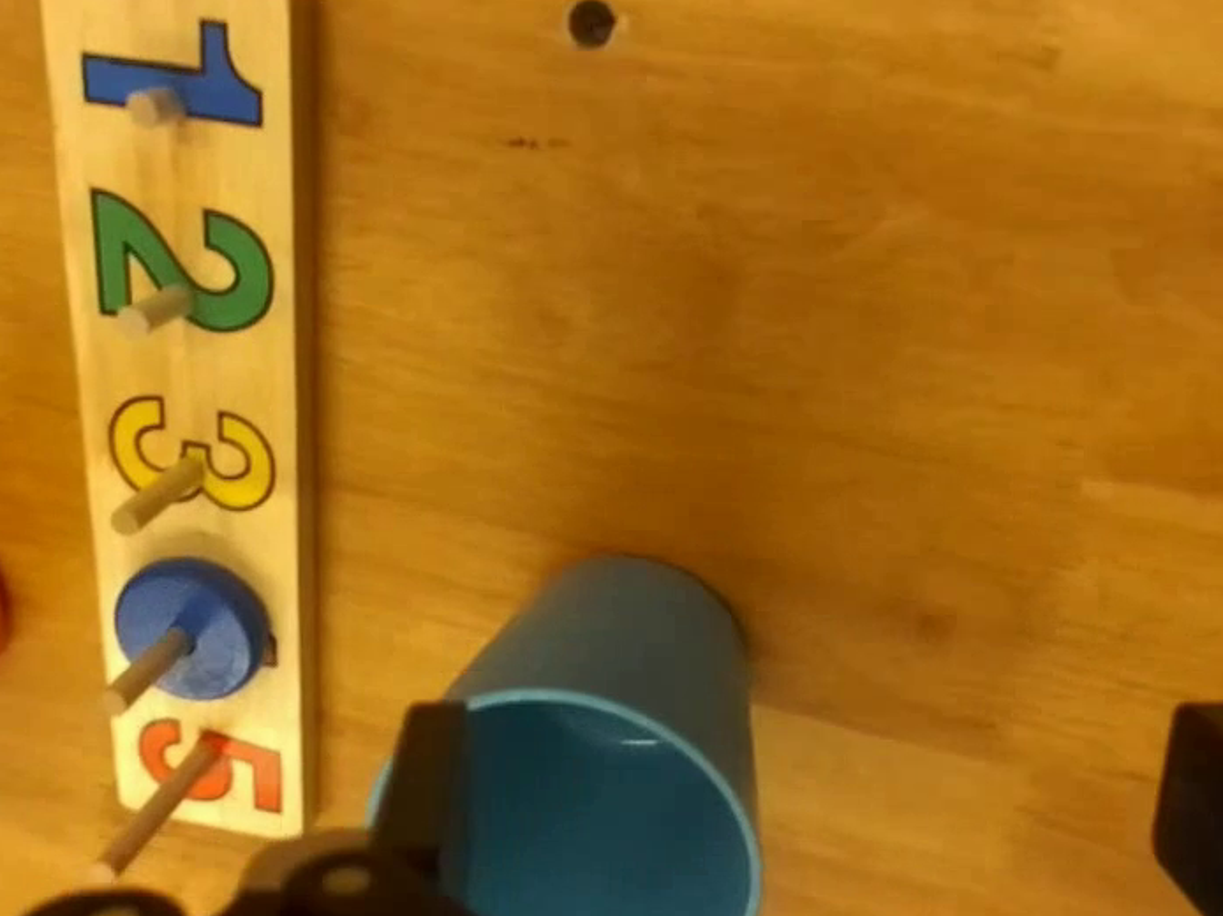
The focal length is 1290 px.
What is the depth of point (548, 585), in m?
0.305
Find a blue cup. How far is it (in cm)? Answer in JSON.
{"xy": [610, 858], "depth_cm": 27.8}
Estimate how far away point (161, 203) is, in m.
0.279
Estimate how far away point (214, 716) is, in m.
0.341
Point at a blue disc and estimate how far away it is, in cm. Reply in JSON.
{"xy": [187, 594], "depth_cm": 31.3}
